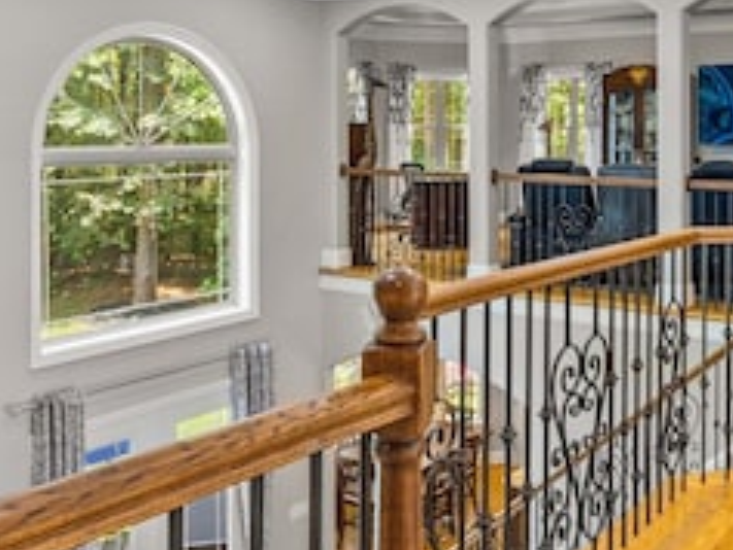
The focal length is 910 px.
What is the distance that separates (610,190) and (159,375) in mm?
3594

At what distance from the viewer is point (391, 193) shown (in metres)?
10.6

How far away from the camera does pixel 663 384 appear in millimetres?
3212

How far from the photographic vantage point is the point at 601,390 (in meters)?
2.72

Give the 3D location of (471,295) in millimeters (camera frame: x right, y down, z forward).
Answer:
(232, 37, 1947)

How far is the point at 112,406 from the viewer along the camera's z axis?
6.74 m

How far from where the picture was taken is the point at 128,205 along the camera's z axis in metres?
6.95

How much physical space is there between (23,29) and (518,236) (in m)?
3.85

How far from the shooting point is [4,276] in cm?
607

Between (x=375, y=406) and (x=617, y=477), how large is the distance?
7.43ft

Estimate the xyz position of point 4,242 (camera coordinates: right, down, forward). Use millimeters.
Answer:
(-2157, -249, 6050)

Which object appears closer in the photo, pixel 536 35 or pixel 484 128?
pixel 484 128

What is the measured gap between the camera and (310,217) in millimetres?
8110

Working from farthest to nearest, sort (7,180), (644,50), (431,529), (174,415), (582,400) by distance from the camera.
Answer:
(644,50)
(174,415)
(7,180)
(582,400)
(431,529)

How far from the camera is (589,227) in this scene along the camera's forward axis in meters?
7.03

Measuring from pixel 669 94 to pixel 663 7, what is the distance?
626 mm

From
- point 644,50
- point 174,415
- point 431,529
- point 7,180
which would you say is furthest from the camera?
point 644,50

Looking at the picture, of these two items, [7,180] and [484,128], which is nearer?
[7,180]

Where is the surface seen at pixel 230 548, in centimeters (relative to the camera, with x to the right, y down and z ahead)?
(-93, 196, 737)

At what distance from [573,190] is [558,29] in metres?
4.25

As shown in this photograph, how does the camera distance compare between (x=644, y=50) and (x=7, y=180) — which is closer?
(x=7, y=180)

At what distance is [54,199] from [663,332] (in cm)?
464

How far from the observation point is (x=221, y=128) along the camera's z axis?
24.4 feet
